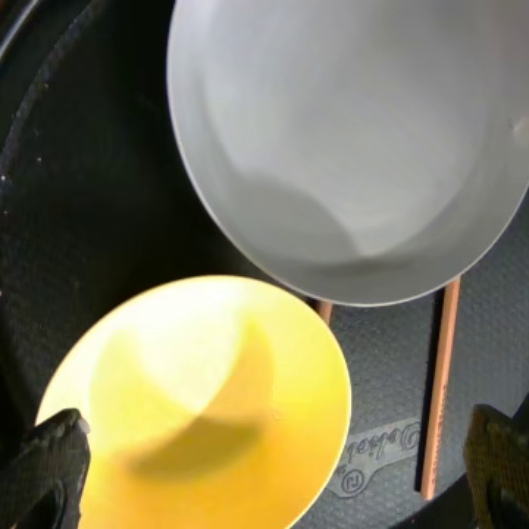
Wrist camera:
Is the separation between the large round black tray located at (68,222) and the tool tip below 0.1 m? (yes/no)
No
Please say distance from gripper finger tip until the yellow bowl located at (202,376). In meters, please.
Approx. 0.128 m
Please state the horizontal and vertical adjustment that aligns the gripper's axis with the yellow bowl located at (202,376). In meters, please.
0.035 m left, then 0.068 m down
